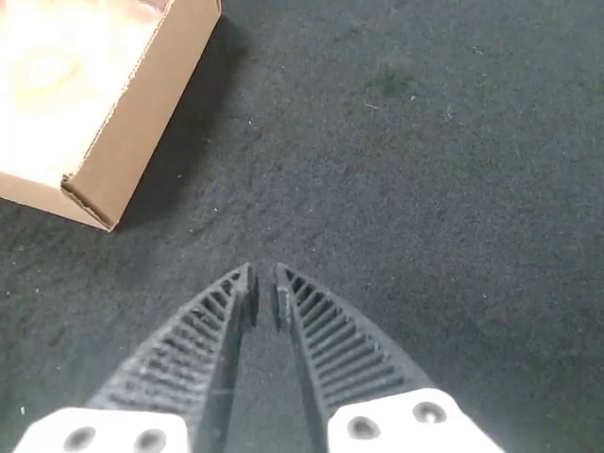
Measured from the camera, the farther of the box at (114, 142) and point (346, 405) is the box at (114, 142).
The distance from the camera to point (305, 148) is 233 mm.
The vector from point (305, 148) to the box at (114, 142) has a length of 96 mm.
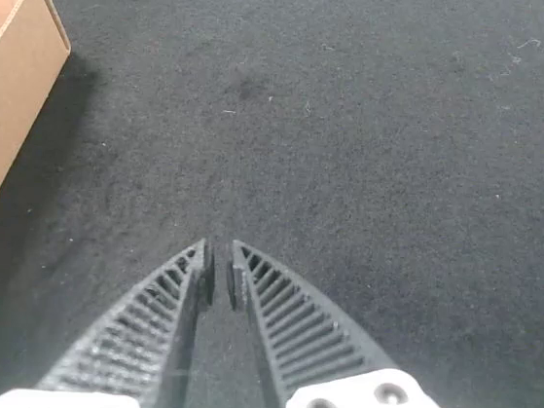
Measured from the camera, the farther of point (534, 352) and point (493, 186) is point (493, 186).
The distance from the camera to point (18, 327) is 184 mm.
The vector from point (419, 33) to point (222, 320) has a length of 209 mm.
